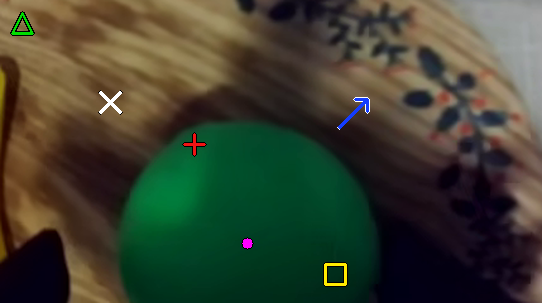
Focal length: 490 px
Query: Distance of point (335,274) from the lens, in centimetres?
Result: About 10.3 cm
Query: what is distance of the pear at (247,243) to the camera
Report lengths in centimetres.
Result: About 9.9 cm
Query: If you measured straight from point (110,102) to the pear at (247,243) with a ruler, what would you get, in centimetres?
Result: About 7.5 cm
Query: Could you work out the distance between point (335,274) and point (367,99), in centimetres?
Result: About 4.6 cm
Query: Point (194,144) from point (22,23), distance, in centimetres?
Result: About 8.5 cm
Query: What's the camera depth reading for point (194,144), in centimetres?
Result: About 10.7 cm
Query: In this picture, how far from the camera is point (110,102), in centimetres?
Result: About 14.8 cm
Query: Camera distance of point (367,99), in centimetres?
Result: About 12.4 cm
